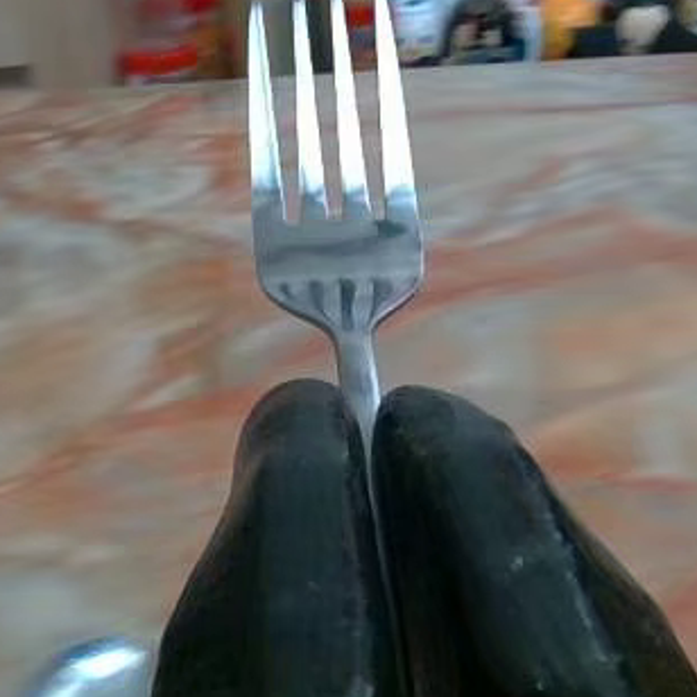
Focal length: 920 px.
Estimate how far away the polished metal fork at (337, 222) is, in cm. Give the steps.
Actual size ≈ 2.3 cm
Edge pixels: (255, 230), (420, 216)
Size in the image = √((420 - 255)² + (230 - 216)²) = 166 px
Depth = focal length · actual size / size in the image = 920 · 2.3 / 166 = 12.7 cm
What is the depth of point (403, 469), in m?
0.079
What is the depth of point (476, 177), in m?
0.527
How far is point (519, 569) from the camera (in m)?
0.064
